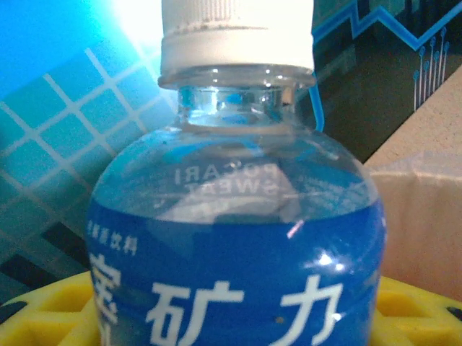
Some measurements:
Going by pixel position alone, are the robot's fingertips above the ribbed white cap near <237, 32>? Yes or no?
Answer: No
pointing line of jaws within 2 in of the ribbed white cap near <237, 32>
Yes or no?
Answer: No
